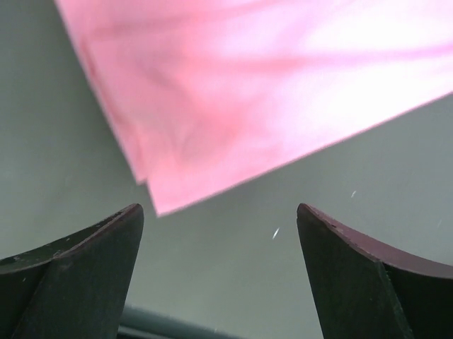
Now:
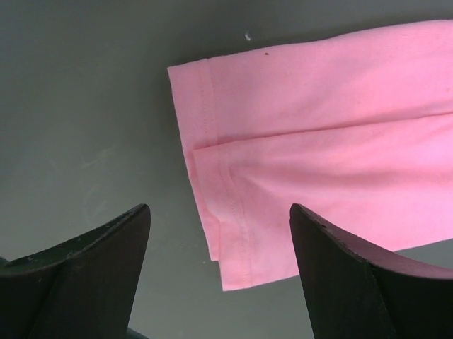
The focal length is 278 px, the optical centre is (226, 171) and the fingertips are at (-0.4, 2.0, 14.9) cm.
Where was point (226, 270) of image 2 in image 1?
[156, 188]
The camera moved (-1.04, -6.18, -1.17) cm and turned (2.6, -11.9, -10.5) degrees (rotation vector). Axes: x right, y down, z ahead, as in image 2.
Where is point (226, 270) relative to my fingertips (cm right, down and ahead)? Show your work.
In image 1: (156, 188)
Lens distortion: small
Corrected for the turn = (156, 188) rotated by (-2.6, 11.9, 10.5) degrees = (212, 192)
Disparity in y = 192 - 270 = -78 px
Pixels from centre = 192 - 171 = 21 px
Depth = (focal length * move down - pixels from centre * move ahead) / disparity = (278 * (-6.18) - 21 * (-1.17)) / (-78) = (-1718.04 - (-24.57)) / (-78) = -1693.47 / (-78) = 21.7 cm
Right of the camera = (x - centre x) * depth / focal length = (226 - 226) * 21.7 / 278 = 0.0 cm
Down from the camera = (y - centre y) * depth / focal length = (270 - 171) * 21.7 / 278 = 7.7 cm
From the fingertips = (right, down, depth) - fingertips = (0.0, 7.7, 21.7) - (-0.4, 2.0, 14.9) = (0.4, 5.7, 6.8) cm
Between the fingers? no
